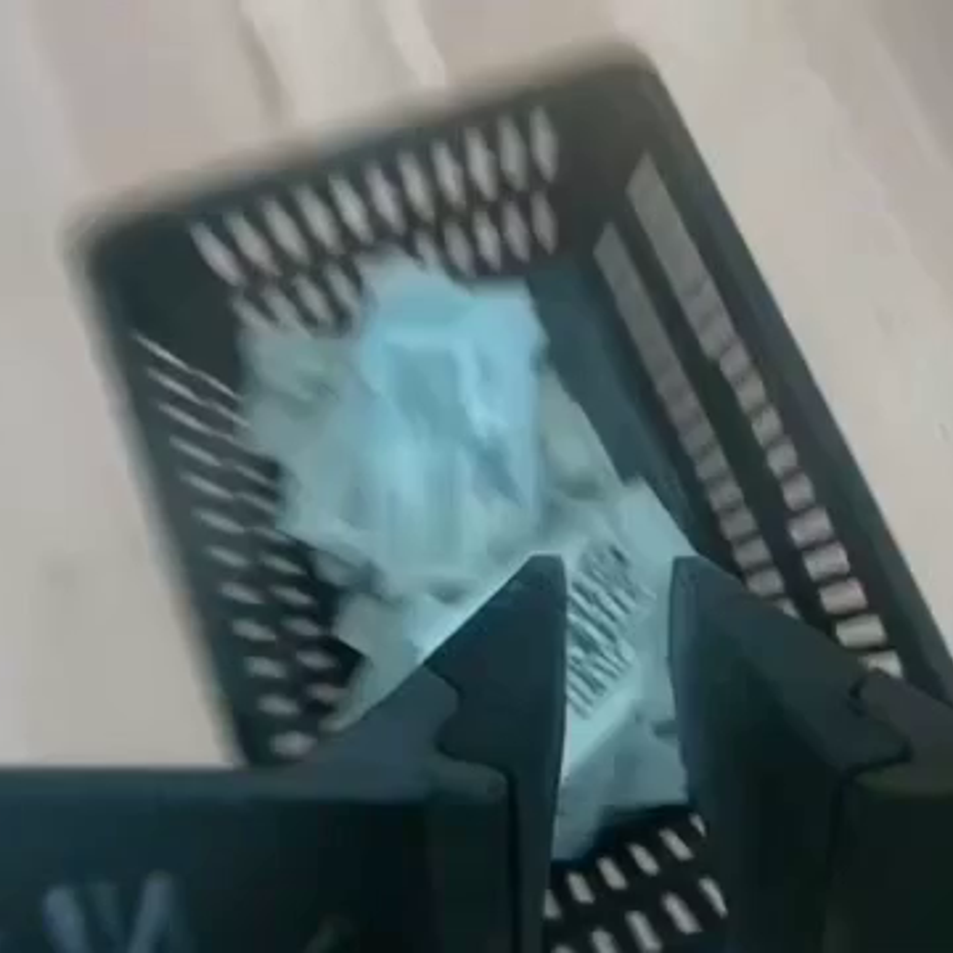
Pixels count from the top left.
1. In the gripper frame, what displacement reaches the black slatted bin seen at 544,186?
left: 7 mm / up: 49 mm / forward: 100 mm
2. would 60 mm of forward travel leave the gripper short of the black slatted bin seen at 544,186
yes
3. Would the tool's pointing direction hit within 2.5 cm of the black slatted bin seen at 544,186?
no
